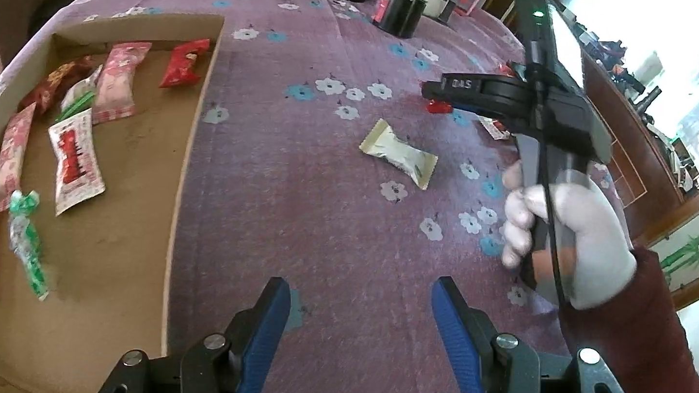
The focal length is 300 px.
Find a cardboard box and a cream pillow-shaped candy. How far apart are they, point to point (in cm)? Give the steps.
Cardboard box: pixel (153, 158), depth ≈ 15.5 cm
Cream pillow-shaped candy: pixel (399, 154), depth ≈ 23.2 cm
Offset across the image ≈ 16.3 cm
Depth offset = 23.2 - 15.5 = 7.7 cm
Total distance = √(offset across the image² + depth offset²) = √(16.3² + 7.7²) = 18.0 cm
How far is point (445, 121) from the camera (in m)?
0.28
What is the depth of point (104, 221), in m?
0.12
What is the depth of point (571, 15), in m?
0.97
